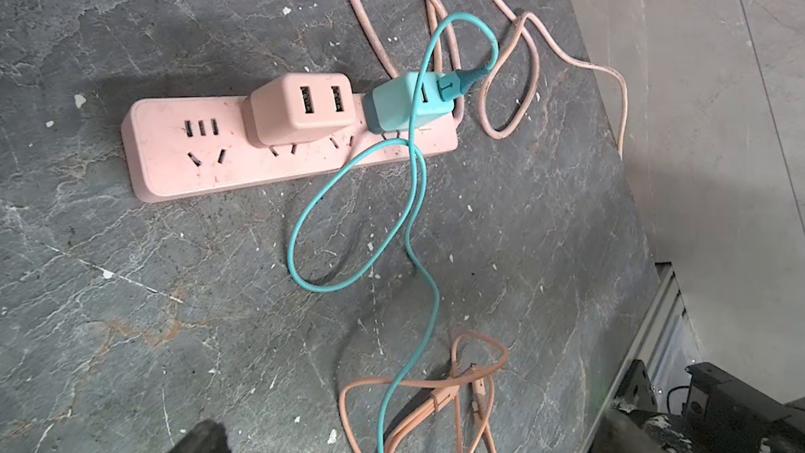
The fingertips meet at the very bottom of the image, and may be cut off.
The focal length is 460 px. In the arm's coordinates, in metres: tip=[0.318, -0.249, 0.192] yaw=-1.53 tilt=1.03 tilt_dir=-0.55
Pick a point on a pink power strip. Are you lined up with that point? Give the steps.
Pink power strip: pixel (192, 154)
Where the gripper would land if lowered straight down: (161, 396)
Error right in the image ≈ -0.012 m (measured parallel to the ground, though from here the point appears right of the landing spot)
Error up in the image ≈ 0.104 m
Image right, in the arm's axes = (cos(yaw), sin(yaw)) = (cos(-1.53), sin(-1.53)) = (0.041, -0.999)
Image up, in the arm's axes = (-sin(yaw), cos(yaw)) = (0.999, 0.041)
Move = error right * image right + error up * image up = -0.012 * (0.041, -0.999) + 0.104 * (0.999, 0.041) = (0.103, 0.016) m
Target = tip + move = (0.318, -0.249) + (0.103, 0.016) = (0.421, -0.233) m
Length of the move = sqrt(0.103^2 + 0.016^2) = 0.104 m
Lined up (within 0.02 m)? 0.104 >= 0.02, so no
